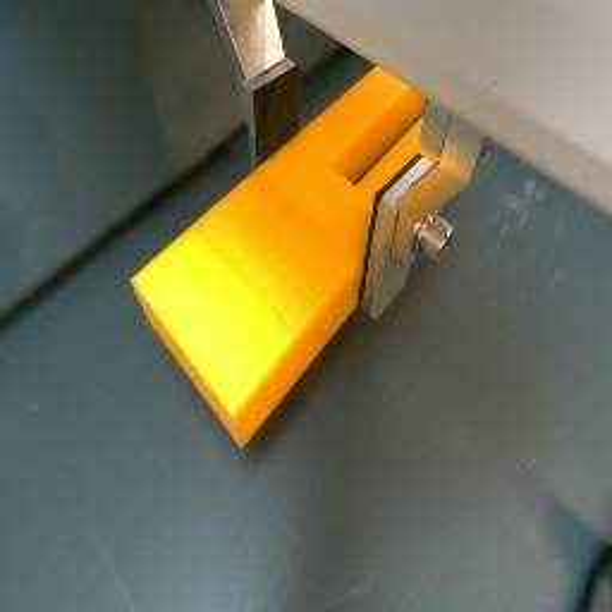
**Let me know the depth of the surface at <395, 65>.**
about 73 millimetres

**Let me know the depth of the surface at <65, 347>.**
about 156 millimetres

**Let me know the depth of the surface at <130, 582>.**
about 118 millimetres

